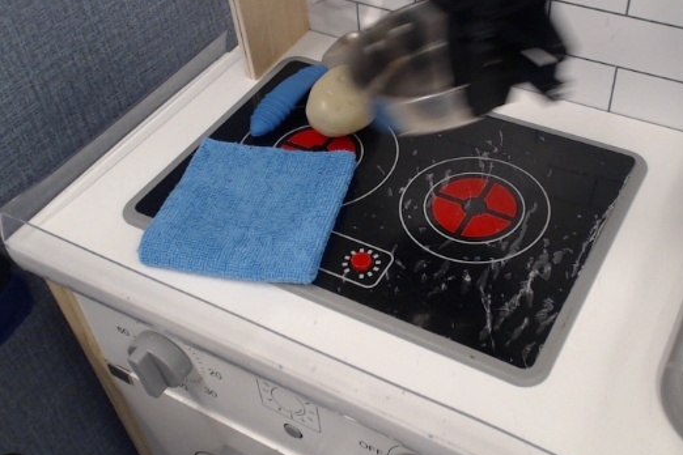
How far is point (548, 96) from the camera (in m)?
0.359
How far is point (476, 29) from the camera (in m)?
0.379
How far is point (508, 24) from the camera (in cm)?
35.2
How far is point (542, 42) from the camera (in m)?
0.344
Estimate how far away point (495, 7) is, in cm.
35.3
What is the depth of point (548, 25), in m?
0.352
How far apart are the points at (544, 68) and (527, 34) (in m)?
0.017
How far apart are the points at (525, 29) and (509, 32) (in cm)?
0.7
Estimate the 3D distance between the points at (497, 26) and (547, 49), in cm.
2.6
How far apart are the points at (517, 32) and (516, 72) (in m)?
0.022
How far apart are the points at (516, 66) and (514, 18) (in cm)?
2.1
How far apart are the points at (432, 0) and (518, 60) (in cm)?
6.3
